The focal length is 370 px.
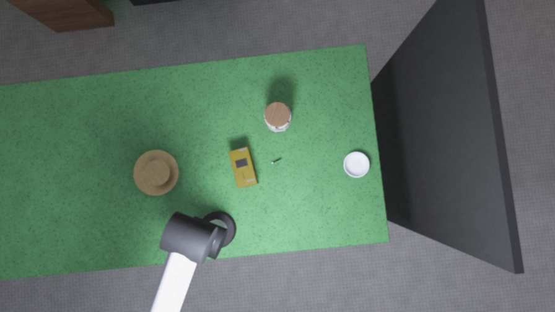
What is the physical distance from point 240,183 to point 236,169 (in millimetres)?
46

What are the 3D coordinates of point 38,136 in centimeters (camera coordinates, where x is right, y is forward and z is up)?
(-84.4, 130.3, 6.9)

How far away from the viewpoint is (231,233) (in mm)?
1218

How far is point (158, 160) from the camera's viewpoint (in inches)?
50.20

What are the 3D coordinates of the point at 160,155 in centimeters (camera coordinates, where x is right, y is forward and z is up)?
(-40.1, 126.9, 0.1)

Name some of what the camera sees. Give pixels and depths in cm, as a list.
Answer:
- box (243, 167): 119.3 cm
- plate (155, 173): 127.3 cm
- jar (277, 116): 115.1 cm
- bowl (356, 164): 124.7 cm

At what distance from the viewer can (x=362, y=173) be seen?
1234 mm

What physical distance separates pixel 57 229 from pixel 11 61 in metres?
1.500

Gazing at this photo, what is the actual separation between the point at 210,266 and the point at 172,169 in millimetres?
1004

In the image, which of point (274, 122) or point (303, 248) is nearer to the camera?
point (274, 122)

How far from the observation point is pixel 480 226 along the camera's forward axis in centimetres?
91.5

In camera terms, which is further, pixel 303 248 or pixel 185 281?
pixel 303 248

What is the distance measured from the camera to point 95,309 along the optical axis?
82.54 inches

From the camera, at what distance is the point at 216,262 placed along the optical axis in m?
2.087

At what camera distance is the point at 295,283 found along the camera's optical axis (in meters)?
2.061

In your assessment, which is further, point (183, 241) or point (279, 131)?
point (279, 131)

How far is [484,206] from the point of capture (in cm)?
88.7

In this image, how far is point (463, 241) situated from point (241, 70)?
872mm
